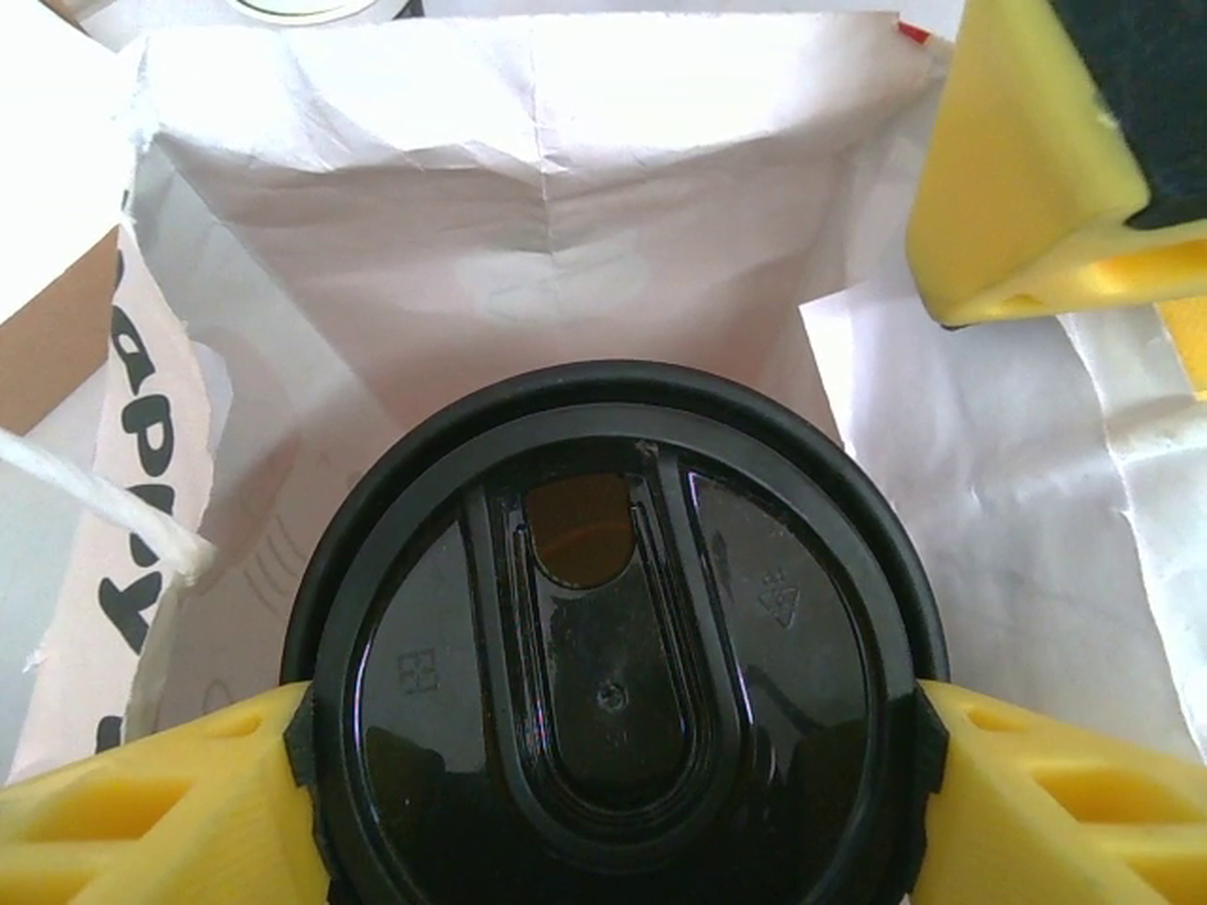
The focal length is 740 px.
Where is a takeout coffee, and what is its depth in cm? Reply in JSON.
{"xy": [604, 568], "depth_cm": 9.3}
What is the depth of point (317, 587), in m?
0.09
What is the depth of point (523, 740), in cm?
8.6
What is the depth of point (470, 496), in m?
0.09
